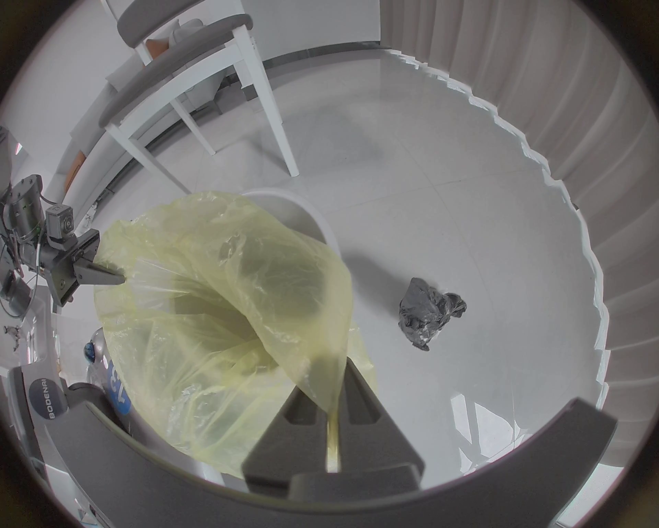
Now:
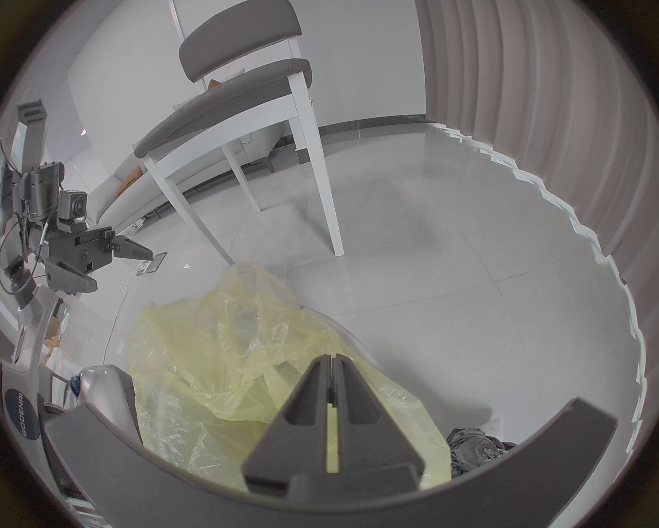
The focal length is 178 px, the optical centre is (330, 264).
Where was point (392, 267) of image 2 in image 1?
[342, 179]
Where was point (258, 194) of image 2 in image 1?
[211, 137]
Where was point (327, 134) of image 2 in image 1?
[274, 66]
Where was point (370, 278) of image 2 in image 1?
[323, 190]
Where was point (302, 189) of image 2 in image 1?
[253, 124]
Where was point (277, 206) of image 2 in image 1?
[231, 145]
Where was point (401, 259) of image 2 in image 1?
[350, 171]
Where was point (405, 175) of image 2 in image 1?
[355, 100]
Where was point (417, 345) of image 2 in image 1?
[367, 236]
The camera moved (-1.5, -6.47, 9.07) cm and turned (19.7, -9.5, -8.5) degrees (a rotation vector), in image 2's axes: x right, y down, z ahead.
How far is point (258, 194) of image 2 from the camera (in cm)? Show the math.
In image 1: (211, 137)
Lens distortion: too large to triangulate
Depth ≈ 90.5 cm
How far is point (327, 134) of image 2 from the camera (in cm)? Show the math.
In image 1: (274, 66)
Lens distortion: too large to triangulate
Depth ≈ 150.3 cm
